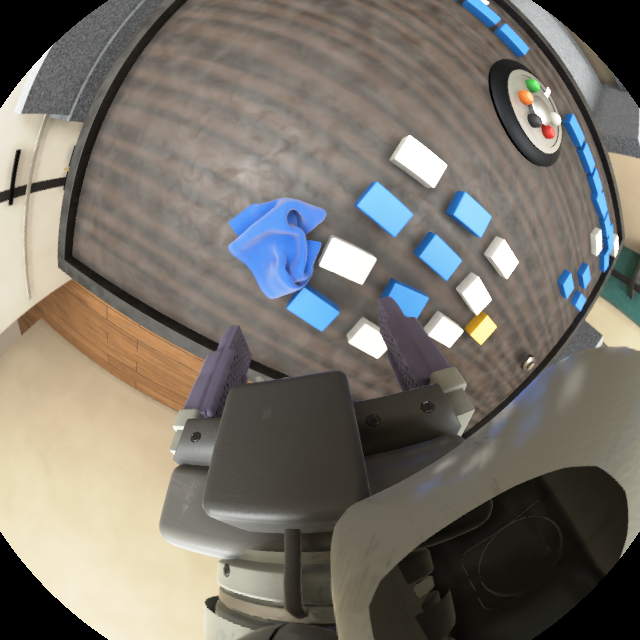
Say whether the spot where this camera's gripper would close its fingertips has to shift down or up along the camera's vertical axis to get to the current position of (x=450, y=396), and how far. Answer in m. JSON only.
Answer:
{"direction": "down", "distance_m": 0.023}

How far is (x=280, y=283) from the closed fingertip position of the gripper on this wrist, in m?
0.200

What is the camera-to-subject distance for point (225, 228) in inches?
13.01

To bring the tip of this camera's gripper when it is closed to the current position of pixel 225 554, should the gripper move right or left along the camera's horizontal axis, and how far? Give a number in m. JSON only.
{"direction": "left", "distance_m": 0.017}

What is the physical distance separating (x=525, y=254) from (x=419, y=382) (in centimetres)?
53.7

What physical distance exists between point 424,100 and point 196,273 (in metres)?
0.494

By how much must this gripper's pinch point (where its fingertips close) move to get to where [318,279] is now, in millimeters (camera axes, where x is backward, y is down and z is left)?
(-228, -74, -4)

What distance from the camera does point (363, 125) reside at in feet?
0.838

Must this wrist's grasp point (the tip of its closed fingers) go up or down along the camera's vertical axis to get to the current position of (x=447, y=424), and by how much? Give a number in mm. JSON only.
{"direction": "down", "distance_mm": 25}

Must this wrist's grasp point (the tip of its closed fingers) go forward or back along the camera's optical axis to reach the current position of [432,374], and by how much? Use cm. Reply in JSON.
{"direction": "back", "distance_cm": 7.4}

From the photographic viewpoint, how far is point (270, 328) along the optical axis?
17.00 inches

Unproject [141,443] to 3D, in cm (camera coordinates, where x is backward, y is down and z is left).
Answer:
(-125.3, 97.4, 140.8)

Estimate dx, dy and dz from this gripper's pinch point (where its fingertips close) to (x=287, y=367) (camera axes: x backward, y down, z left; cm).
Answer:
(-32.7, 9.6, 6.3)

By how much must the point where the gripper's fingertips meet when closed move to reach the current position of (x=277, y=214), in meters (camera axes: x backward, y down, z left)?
(-0.121, -0.145, 0.049)

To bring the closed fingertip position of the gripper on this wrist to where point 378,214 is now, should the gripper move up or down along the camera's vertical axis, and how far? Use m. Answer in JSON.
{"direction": "up", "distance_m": 0.160}

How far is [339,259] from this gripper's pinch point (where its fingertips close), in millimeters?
210

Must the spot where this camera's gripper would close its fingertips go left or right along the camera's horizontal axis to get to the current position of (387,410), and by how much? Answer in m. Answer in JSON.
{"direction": "right", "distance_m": 0.027}

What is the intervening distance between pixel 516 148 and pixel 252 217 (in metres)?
0.529

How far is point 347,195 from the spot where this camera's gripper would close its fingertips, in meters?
0.255

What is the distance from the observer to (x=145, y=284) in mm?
366
